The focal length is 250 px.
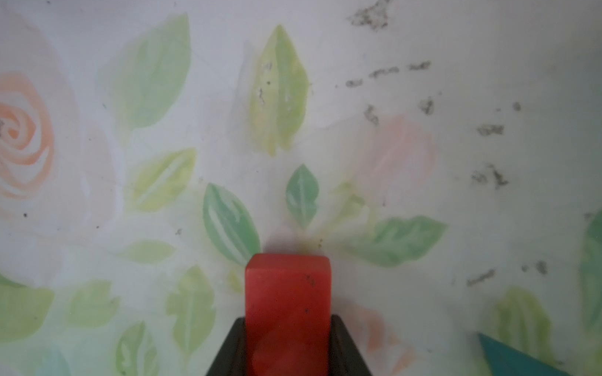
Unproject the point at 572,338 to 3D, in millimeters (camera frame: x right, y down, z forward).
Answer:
(103, 53, 101)

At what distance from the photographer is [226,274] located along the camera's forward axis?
0.103m

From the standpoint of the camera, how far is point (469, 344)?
0.336 ft

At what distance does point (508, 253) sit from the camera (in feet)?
0.322

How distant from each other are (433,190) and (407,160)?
1.4cm

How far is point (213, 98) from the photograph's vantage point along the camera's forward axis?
0.311 ft

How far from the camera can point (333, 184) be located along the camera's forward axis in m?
0.097

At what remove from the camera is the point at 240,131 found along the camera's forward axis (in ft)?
0.315

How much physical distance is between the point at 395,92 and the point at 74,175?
0.134 meters

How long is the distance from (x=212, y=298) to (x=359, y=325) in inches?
2.44

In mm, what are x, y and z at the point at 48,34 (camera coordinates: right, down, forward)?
(-102, -58, 93)

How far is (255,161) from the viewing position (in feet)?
0.319

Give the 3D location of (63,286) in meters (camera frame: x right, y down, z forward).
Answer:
(-0.108, 0.042, 0.106)

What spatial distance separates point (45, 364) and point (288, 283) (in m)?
0.130

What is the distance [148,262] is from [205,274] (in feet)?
0.084

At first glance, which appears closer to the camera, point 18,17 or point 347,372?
point 347,372

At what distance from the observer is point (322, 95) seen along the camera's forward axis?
0.307 feet

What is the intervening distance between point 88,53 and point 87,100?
1.7 centimetres

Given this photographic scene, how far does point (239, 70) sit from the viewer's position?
9.3cm

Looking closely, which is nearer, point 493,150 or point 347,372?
point 347,372
